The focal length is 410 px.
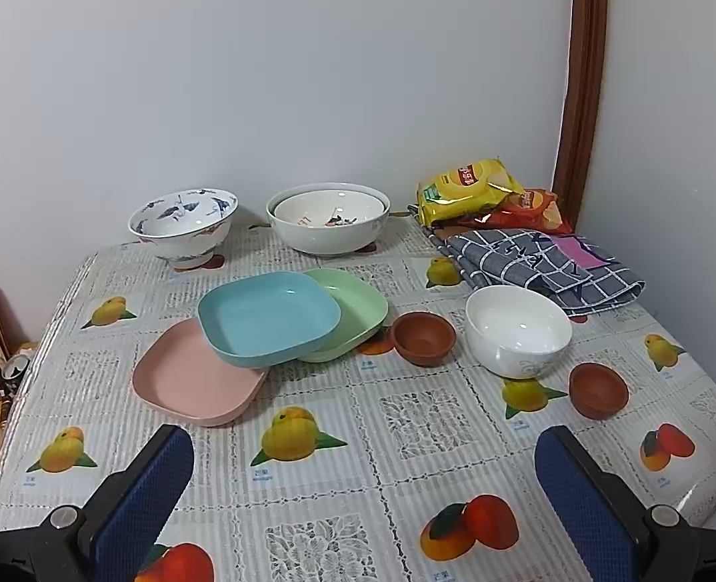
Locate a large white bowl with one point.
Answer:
[328, 217]

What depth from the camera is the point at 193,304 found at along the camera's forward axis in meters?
0.535

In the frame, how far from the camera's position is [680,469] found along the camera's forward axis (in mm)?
302

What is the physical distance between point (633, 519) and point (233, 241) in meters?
0.698

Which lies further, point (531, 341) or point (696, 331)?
point (696, 331)

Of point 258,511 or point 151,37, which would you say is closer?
point 258,511

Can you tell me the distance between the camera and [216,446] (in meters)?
0.350

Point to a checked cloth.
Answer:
(539, 266)

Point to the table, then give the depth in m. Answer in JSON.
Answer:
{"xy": [331, 556], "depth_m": 0.265}

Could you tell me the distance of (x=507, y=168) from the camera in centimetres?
80.8

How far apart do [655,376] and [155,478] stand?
0.549 m

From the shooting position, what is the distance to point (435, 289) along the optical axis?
0.572 m

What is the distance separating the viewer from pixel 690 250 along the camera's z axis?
0.543m

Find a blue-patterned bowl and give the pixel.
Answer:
[183,224]

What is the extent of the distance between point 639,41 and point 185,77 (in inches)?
32.60

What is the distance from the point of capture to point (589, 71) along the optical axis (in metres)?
0.666

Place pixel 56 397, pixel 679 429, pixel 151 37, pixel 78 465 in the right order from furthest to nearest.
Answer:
pixel 151 37, pixel 56 397, pixel 679 429, pixel 78 465

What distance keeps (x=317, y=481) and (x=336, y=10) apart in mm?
688

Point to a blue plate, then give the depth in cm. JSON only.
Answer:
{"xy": [268, 326], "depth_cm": 44.6}

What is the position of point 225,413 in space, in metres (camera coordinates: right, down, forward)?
(-0.123, 0.112, 0.352)

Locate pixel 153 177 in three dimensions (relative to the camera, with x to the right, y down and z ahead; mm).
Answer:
(-367, -208, 652)

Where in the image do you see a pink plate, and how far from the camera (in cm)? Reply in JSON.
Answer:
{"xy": [195, 379], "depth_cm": 41.0}

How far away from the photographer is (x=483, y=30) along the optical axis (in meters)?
0.638
